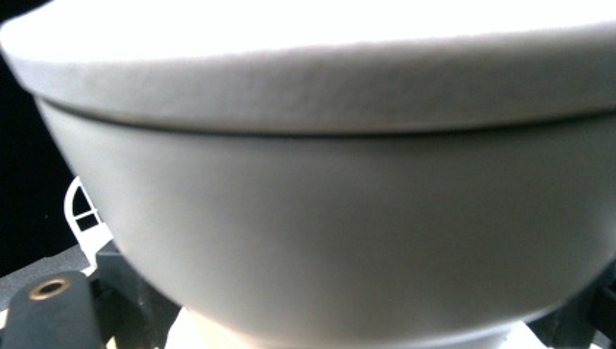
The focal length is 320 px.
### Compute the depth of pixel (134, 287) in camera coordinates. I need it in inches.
3.1

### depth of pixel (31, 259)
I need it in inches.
49.7

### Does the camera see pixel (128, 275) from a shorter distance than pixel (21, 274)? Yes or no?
yes

